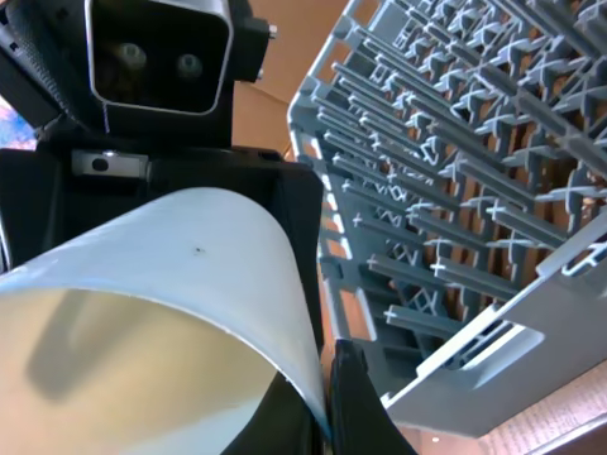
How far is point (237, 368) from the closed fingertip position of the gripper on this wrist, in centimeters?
4.0

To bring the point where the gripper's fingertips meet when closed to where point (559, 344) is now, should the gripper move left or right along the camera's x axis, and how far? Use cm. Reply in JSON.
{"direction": "right", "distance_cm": 14.3}

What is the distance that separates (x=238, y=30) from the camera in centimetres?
13.7

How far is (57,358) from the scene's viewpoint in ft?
0.366

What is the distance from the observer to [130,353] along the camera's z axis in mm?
123

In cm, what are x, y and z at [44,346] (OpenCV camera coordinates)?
(-6.7, 3.1, 10.8)

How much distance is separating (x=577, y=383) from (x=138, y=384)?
263 mm

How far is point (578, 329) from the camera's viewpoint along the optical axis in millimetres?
219

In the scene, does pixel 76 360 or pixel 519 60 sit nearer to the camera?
pixel 76 360

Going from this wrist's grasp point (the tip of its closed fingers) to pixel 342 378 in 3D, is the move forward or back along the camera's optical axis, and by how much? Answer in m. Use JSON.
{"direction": "back", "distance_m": 0.022}

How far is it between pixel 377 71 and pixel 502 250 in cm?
36.0

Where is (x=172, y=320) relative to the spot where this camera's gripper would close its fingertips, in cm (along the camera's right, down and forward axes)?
(-4.2, -0.6, 3.0)

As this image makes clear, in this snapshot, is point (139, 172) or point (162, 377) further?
point (139, 172)

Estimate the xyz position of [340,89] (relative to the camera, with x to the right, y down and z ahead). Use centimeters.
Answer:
(5.5, -20.3, 59.8)

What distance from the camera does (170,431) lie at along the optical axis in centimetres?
12.2

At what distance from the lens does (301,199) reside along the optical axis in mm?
164

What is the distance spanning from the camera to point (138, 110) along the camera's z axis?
15.6cm

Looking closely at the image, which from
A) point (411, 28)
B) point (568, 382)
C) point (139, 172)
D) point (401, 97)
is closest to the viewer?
point (139, 172)

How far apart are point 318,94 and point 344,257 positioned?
0.890 ft

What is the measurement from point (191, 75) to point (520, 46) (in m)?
0.332

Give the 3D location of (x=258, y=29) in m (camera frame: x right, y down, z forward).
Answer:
(-0.015, -0.068, 0.140)

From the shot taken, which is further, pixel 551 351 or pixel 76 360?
pixel 551 351

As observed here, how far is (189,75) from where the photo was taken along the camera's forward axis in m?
0.147

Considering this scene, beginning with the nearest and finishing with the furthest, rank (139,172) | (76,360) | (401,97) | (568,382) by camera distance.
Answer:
(76,360)
(139,172)
(568,382)
(401,97)

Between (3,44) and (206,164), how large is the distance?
0.384ft

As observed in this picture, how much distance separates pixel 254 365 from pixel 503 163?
29.9cm

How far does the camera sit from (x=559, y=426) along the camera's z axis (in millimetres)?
253
